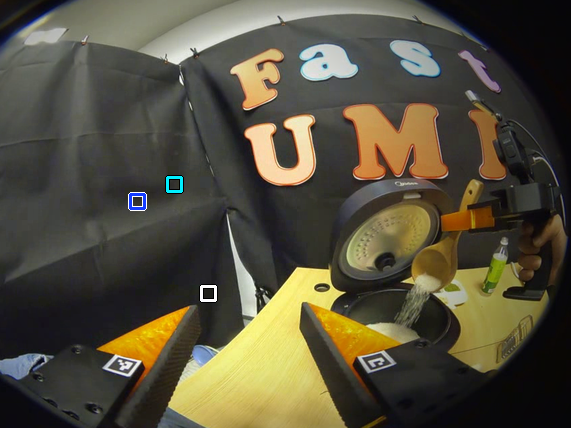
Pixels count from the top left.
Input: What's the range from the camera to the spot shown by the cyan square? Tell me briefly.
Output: Around 0.761 m.
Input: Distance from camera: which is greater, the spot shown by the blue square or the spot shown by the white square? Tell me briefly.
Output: Looks like the spot shown by the white square.
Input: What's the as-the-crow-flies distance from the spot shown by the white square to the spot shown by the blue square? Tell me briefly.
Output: Close to 0.606 m.
